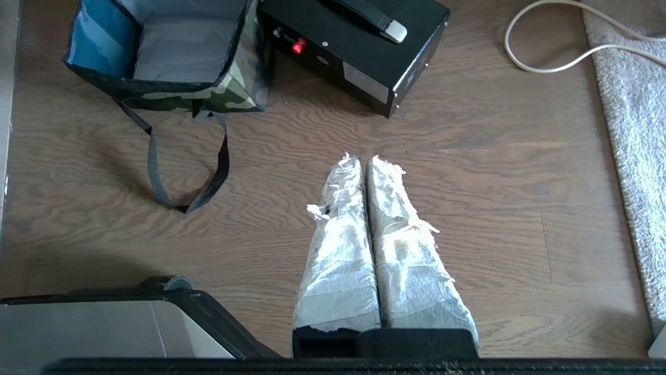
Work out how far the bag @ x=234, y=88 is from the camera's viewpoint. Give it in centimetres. 54.7 centimetres
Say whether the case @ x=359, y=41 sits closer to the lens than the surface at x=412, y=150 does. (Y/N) Y
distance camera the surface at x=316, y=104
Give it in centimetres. 66.2 centimetres
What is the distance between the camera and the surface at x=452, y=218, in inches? 23.8 inches
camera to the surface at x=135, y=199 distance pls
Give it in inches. 26.2 inches
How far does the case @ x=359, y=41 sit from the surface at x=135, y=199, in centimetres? 52.3 centimetres
